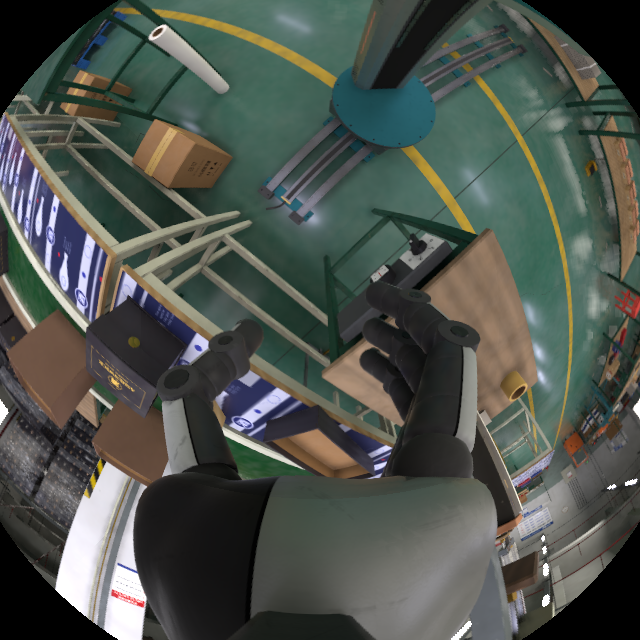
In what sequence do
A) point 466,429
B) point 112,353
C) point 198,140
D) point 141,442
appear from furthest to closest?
point 198,140 → point 141,442 → point 112,353 → point 466,429

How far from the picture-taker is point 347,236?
3.644 ft

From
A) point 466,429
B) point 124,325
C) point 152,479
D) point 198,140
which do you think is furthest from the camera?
point 198,140

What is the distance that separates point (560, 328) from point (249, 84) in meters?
3.218

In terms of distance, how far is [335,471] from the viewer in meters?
0.623

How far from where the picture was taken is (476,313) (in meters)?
0.347

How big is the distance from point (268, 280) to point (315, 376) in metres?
0.761

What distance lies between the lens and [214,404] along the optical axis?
44.7 cm

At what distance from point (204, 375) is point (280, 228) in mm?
1122

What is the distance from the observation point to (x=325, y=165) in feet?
2.973

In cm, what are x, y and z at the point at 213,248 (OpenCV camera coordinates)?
(-40.0, -26.8, 76.3)

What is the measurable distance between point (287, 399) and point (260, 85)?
4.527 feet

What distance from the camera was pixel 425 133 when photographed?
2.080 feet

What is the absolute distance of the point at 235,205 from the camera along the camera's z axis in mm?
1016

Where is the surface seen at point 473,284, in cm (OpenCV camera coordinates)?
(25.7, -6.0, 31.9)

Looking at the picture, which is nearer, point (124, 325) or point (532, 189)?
point (124, 325)

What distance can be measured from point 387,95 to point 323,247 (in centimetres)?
81.4

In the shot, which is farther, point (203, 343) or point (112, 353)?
point (203, 343)

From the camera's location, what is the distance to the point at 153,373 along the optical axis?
0.286m

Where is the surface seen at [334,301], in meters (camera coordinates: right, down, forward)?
(0.043, -0.054, 0.669)

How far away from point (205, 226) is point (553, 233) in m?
2.237

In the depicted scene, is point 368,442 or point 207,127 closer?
point 368,442

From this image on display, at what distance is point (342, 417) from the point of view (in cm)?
53.7
